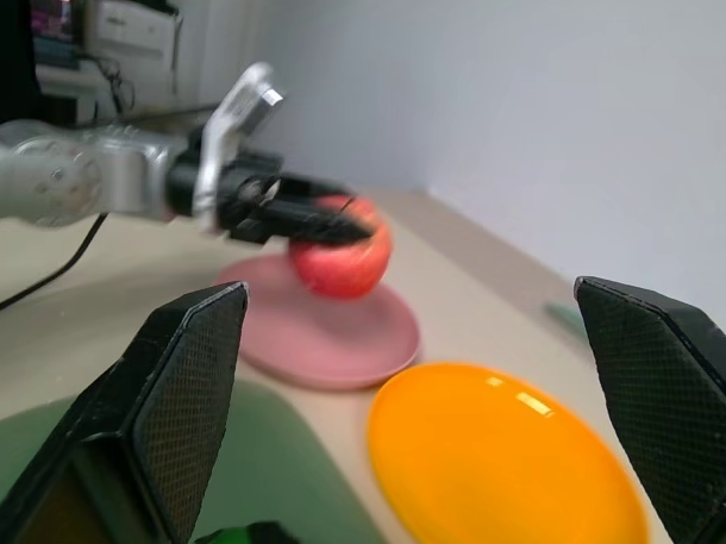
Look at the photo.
Between the spot at pixel column 243, row 177 and the apple seen at column 342, row 255, what's the distance? approximately 8.6 centimetres
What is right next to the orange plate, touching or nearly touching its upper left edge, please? The pink plate.
What's the as-the-crow-flies distance from the spot at pixel column 457, row 391 to the spot at pixel column 176, row 337? approximately 35.6 centimetres
Say how far the pink plate seen at column 335, row 338 is from the spot at pixel column 188, row 481. approximately 35.0 centimetres
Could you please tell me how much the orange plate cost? Sorry, the photo can't show that.
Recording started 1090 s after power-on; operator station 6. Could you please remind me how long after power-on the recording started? 1090 s.
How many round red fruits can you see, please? One.
